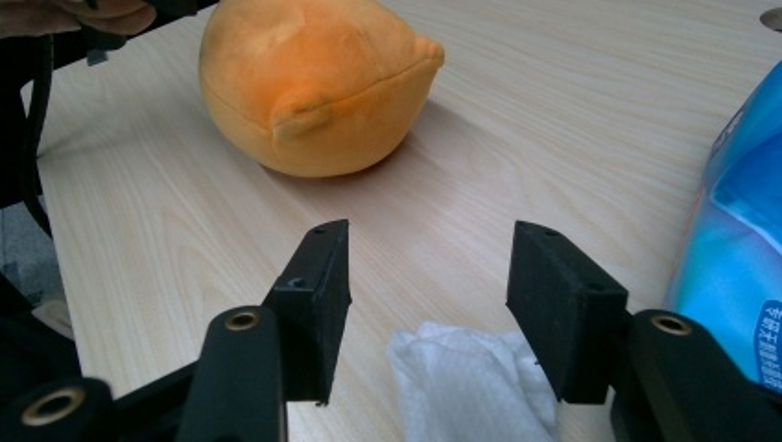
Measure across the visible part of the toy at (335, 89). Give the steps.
Actual size ~ 12.3 cm
Endpoints: (201, 89), (428, 89)
Size in the image = 428 - 201 = 227 px
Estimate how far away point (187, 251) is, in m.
0.242
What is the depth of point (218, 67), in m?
0.205
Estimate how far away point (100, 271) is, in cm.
24.4
